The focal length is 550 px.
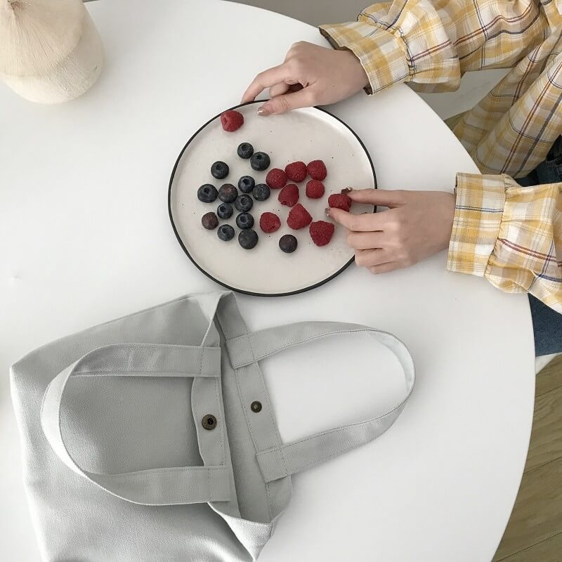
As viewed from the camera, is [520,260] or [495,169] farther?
[495,169]

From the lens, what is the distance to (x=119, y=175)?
2.45 ft

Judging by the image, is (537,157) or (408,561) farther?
(537,157)

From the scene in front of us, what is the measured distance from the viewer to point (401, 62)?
30.3 inches

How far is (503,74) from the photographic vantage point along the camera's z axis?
5.33 feet

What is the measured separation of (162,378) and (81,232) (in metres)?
0.24

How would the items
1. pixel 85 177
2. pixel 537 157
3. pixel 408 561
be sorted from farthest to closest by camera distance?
1. pixel 537 157
2. pixel 85 177
3. pixel 408 561

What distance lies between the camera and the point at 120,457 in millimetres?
579

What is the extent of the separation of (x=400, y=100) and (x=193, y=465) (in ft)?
1.84

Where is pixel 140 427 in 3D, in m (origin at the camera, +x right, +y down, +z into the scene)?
(-0.15, 0.16, 0.60)

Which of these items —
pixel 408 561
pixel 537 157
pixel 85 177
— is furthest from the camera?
pixel 537 157

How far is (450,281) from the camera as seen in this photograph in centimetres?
71

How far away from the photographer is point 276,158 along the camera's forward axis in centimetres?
75

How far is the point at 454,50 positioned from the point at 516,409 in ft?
1.69

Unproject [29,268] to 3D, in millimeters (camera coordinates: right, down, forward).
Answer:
(-326, -16, 708)

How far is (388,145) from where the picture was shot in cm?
76

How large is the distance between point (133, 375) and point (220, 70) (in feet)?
1.50

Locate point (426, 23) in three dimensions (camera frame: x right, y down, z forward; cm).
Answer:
(21, -36, 77)

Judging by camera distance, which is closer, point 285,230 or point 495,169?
point 285,230

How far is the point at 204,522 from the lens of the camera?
1.95ft

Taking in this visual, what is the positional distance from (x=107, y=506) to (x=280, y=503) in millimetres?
188

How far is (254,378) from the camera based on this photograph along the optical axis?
26.1 inches

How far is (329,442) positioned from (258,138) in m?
0.41
